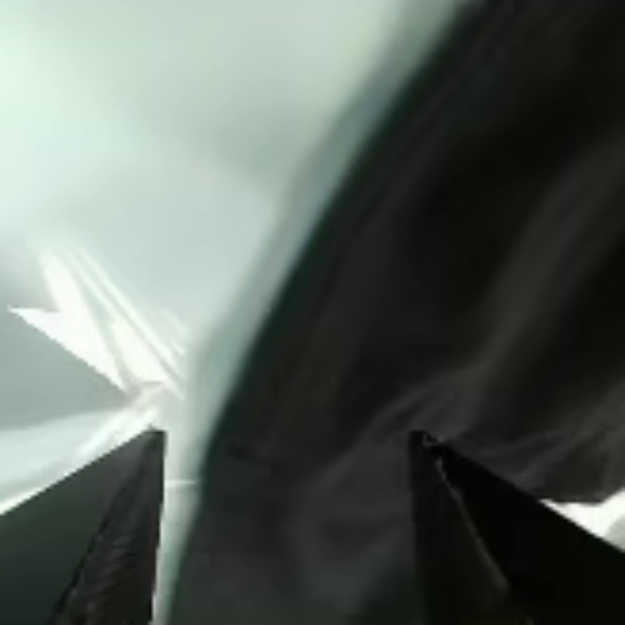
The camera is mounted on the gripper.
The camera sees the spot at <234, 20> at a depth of 13.7 centimeters.
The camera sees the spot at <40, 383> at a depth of 16.0 centimeters.
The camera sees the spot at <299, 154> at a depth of 16.3 centimeters.
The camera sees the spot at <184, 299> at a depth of 16.9 centimeters.
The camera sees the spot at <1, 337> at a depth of 14.8 centimeters.
